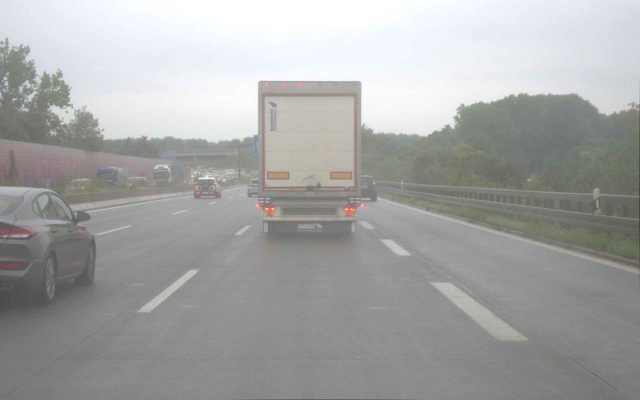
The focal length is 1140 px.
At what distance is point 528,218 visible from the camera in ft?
115

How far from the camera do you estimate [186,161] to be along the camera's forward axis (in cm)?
2766

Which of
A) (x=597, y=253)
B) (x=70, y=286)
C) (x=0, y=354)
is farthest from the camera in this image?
(x=597, y=253)

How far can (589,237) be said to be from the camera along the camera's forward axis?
2487 centimetres

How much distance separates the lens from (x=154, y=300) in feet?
47.4

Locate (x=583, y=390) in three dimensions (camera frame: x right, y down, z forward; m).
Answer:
(1.94, 1.41, 8.33)

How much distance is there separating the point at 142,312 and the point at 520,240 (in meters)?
16.3

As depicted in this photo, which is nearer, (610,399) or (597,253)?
(610,399)

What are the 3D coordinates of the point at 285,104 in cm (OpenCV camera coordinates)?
(-79, -221, 2771)

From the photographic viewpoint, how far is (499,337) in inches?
439

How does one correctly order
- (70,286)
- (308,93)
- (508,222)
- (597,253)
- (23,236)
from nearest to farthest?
1. (23,236)
2. (70,286)
3. (597,253)
4. (308,93)
5. (508,222)

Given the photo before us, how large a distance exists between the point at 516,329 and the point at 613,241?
39.8 feet

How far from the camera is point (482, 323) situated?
1214 centimetres

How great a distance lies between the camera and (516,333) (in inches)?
447

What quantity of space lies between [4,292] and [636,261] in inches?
495

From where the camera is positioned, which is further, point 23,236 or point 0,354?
point 23,236

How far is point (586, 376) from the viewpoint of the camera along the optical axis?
29.7 ft

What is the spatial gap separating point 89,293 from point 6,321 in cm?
345

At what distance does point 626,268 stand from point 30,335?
37.9 feet

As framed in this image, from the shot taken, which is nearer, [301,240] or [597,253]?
[597,253]

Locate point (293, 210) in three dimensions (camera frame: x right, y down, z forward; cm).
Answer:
(-60, 34, 2777)

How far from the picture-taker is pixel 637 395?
8.16m

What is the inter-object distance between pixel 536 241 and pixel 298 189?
233 inches
